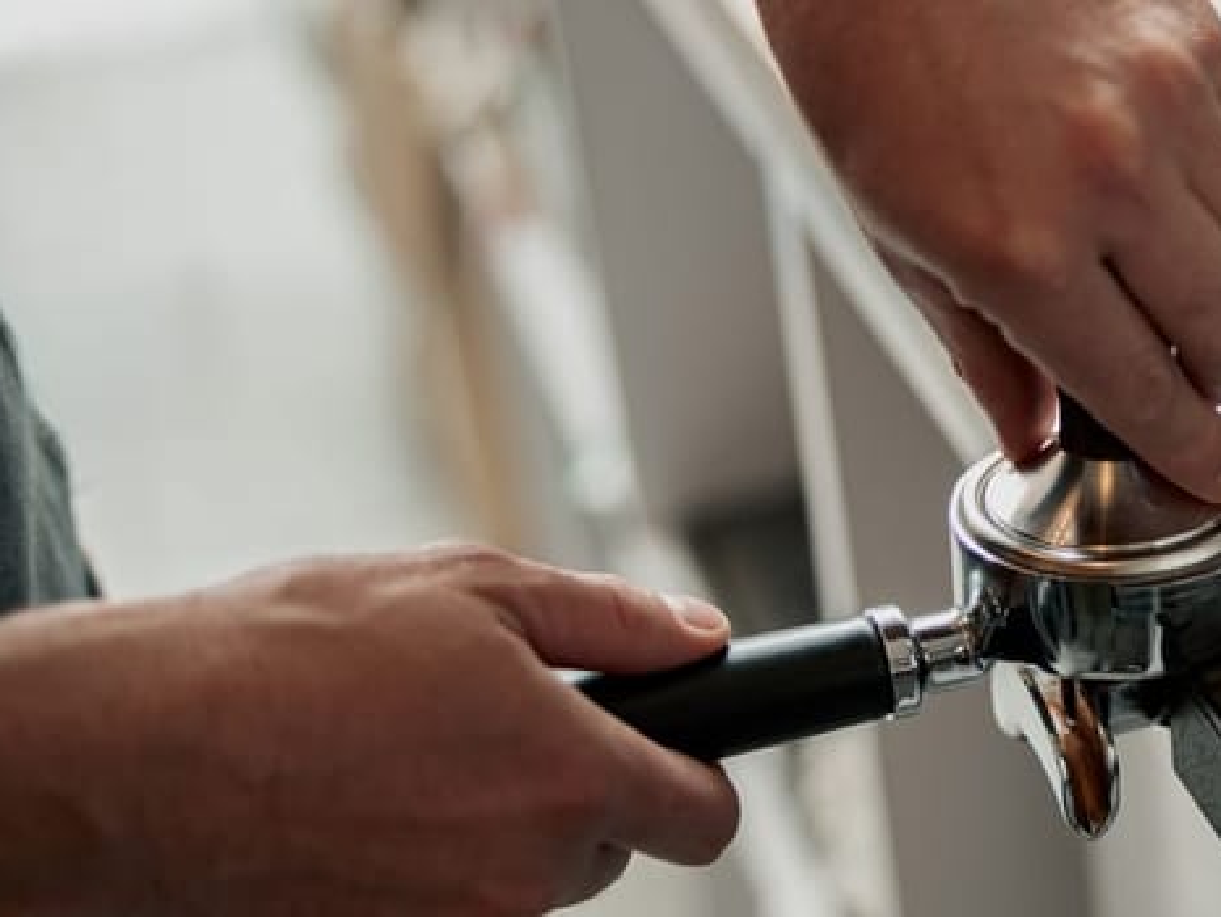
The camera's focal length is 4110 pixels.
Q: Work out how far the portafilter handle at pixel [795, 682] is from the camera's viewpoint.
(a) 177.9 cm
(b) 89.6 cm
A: b
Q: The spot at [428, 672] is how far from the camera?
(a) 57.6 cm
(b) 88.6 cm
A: b
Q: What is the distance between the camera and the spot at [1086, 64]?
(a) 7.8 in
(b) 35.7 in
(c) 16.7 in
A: b
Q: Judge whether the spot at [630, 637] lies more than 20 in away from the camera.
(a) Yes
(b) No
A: a
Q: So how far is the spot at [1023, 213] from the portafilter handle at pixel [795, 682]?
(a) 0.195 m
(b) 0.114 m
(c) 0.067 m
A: b
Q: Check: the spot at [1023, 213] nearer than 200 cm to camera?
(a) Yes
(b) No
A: a
